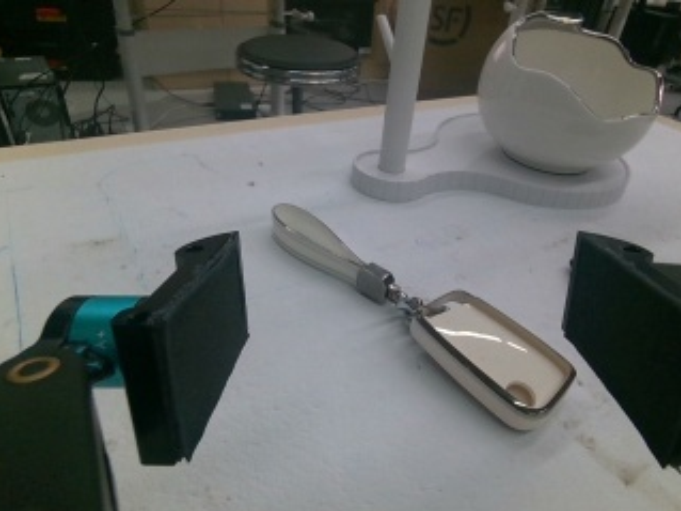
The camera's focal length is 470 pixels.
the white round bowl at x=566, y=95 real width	4.9 in
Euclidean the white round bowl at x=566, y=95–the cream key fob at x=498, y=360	8.1 in
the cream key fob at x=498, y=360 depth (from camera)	7.7 in
